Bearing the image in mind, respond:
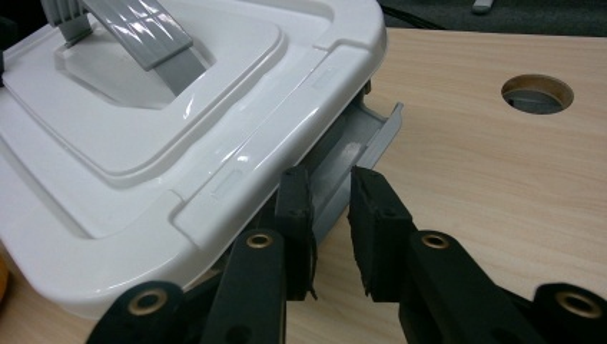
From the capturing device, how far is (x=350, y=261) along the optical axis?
0.208m

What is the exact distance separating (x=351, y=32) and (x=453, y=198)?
0.135 meters

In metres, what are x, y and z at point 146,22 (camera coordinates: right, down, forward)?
(-0.084, -0.081, 0.167)

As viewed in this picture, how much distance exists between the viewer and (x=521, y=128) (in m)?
0.240

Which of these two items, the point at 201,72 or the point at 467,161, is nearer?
the point at 201,72

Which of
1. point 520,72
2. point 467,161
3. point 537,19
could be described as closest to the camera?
point 467,161

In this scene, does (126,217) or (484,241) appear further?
(484,241)

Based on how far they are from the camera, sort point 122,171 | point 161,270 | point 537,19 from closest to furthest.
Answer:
1. point 161,270
2. point 122,171
3. point 537,19

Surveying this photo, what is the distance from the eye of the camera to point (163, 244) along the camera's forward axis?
0.091 m

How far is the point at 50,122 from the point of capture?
172 millimetres

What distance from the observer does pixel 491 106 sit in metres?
0.259

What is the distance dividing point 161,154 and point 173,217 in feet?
0.162

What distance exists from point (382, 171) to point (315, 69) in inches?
4.77

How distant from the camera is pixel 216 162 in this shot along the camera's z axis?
11.6 cm

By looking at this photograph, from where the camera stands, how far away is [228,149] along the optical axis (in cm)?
12.1

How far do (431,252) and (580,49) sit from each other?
330 millimetres

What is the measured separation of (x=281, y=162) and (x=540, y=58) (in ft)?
0.976

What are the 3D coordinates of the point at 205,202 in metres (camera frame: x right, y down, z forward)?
(-0.031, 0.010, 0.099)

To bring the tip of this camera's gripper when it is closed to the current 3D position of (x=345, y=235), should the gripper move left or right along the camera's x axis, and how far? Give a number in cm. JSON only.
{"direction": "right", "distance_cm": 2.1}

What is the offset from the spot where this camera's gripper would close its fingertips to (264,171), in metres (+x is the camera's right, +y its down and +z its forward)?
(-0.022, -0.007, -0.007)

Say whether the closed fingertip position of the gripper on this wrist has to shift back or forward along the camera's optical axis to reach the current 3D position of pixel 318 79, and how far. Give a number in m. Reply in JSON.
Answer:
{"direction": "forward", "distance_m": 0.028}

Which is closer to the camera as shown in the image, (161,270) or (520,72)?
(161,270)

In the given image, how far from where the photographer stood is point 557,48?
11.14 inches

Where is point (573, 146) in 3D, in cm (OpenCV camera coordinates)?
(19.4, -1.8, 22.1)

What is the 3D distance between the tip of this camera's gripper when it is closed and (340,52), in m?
0.078

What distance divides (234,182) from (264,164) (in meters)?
0.012

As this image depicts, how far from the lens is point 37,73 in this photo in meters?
0.201
